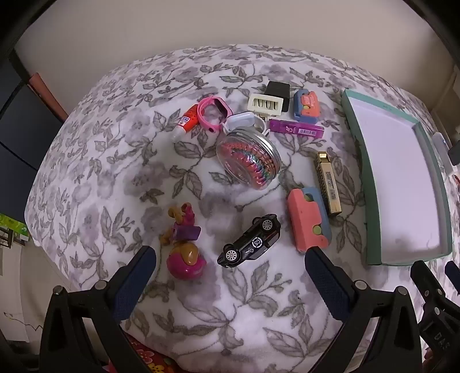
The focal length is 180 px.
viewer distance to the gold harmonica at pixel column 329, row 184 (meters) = 0.18
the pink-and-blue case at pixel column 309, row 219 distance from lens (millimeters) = 172
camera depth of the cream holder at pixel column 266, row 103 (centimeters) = 23
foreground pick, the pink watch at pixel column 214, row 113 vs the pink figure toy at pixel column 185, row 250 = pink figure toy
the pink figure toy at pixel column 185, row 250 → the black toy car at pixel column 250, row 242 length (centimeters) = 6
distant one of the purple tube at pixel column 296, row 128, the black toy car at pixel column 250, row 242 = purple tube
